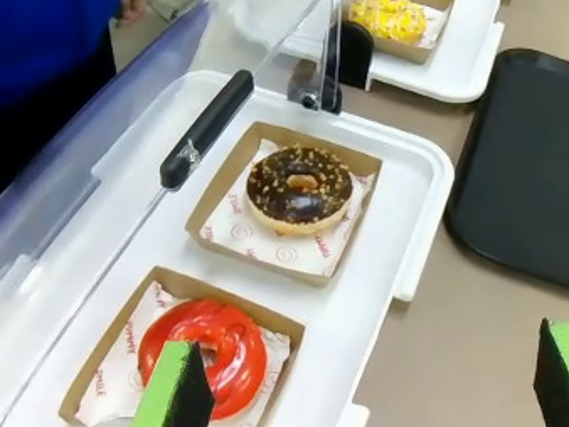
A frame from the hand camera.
**From where this photo was taken, how far away is the white tray at <401, 195> in mm? No need to be exact.**
Around 560mm.

**please estimate depth for pixel <47, 59>
Answer in mm. No need to be exact.**
Around 690mm.

**How much deeper does pixel <515, 63> sit in the image than pixel <553, 295> in mm? No need to be exact.**
Around 209mm.

**Depth to pixel <98, 263>, please. Answer in mm. No need to be exact.**
Around 509mm.

**Which is farther away in this picture, pixel <480, 407> or pixel <371, 259>?**
Pixel <371, 259>.

**Find the distance between pixel <330, 372> and the camera. Answer in mm. No need to be exact.**
Around 450mm.

